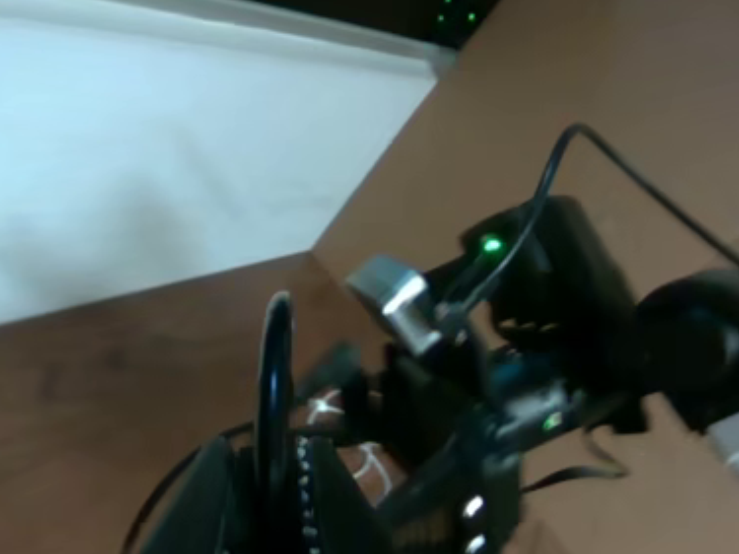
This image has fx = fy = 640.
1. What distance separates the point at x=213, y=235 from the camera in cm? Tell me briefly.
Depth: 82.0 cm.
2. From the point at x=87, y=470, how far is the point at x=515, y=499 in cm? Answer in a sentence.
It's about 44.6 cm.
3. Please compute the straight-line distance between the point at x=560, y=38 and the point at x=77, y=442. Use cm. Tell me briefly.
About 74.3 cm, straight-line.
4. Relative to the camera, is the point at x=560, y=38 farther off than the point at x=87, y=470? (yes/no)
yes
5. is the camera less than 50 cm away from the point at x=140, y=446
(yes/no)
no
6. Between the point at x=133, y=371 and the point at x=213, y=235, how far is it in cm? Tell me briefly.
About 21.3 cm, straight-line.
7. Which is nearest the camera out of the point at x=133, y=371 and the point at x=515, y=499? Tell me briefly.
the point at x=515, y=499
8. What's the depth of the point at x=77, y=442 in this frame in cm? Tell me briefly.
About 59.7 cm from the camera.
